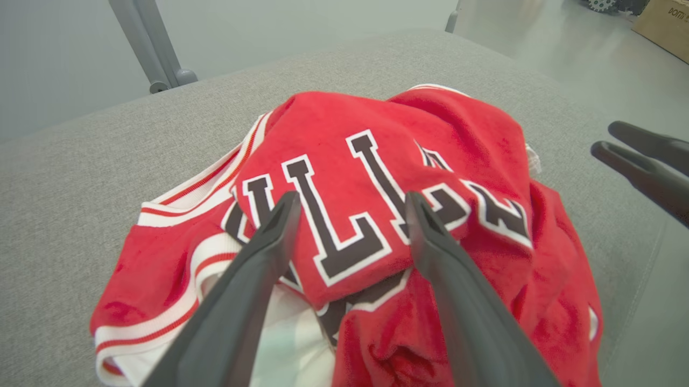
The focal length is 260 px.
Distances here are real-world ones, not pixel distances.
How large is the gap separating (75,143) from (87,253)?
0.119 metres

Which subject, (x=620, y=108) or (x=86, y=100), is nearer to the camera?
(x=86, y=100)

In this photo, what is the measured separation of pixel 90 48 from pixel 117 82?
0.073 m

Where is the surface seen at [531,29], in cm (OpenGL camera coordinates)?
(121.4, 100.7, -162.6)

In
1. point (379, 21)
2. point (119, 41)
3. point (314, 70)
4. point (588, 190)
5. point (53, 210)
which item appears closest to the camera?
point (53, 210)

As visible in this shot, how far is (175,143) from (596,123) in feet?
1.595

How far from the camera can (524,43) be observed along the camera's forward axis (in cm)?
148.1

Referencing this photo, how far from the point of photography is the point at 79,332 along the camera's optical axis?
134mm

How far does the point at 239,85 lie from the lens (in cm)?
29.5

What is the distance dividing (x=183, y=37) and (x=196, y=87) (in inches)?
14.02

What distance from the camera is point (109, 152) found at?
211 millimetres

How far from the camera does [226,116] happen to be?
0.255 m

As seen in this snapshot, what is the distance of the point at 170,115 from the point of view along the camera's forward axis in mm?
245

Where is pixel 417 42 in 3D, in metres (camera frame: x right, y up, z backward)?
(0.120, 0.231, -0.417)

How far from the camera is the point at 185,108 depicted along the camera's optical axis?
0.255m

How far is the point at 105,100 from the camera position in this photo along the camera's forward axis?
50.5 centimetres

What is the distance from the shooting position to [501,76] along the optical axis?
0.372 metres

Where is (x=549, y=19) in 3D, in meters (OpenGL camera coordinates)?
(1.464, 1.180, -1.770)

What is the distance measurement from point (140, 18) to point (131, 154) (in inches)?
16.17

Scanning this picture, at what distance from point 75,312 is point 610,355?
0.340 m

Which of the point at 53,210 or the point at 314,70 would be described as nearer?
the point at 53,210

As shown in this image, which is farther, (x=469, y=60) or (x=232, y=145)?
(x=469, y=60)

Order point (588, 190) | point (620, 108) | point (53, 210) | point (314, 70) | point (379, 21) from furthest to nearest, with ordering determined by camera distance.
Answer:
point (620, 108) → point (379, 21) → point (314, 70) → point (588, 190) → point (53, 210)
